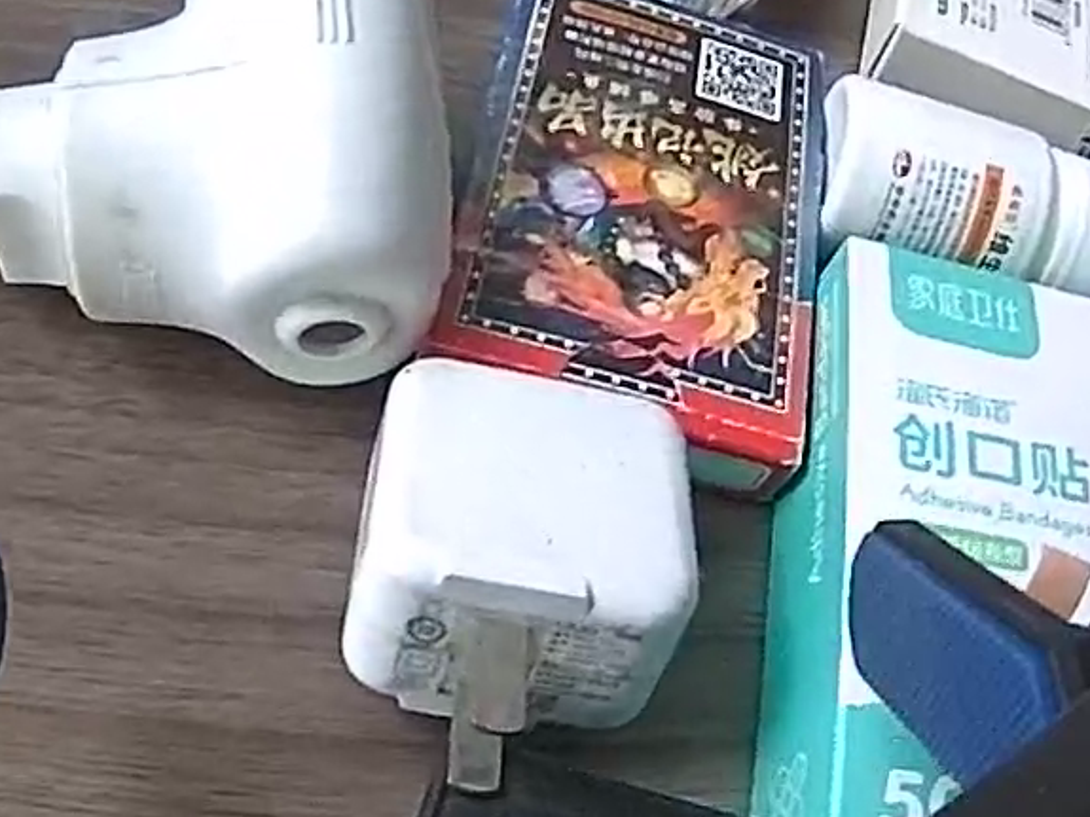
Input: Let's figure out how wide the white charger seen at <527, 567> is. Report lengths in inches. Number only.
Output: 1.6
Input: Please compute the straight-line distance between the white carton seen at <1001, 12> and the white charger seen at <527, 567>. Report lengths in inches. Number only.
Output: 6.4
